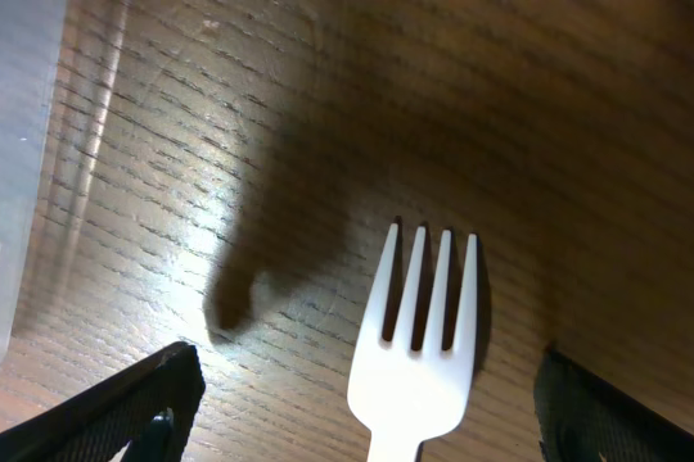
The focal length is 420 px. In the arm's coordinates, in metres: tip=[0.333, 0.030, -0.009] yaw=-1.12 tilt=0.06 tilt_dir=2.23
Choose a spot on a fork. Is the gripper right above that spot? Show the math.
Fork: at (408, 395)
Spot straight below the gripper: (361, 382)
Offset right in the image: about 0.010 m
Offset up in the image: about 0.003 m
Image right, in the arm's axes = (cos(yaw), sin(yaw)) = (cos(-1.12), sin(-1.12)) = (0.436, -0.900)
Image up, in the arm's axes = (-sin(yaw), cos(yaw)) = (0.900, 0.436)
Move = offset right * image right + offset up * image up = 0.010 * (0.436, -0.900) + 0.003 * (0.900, 0.436) = (0.007, -0.008) m
Target = tip + move = (0.333, 0.030) + (0.007, -0.008) = (0.340, 0.022) m
Distance to move = sqrt(0.007^2 + (-0.008)^2) = 0.011 m
Lined up (within 0.02 m)? 0.011 < 0.02, so yes
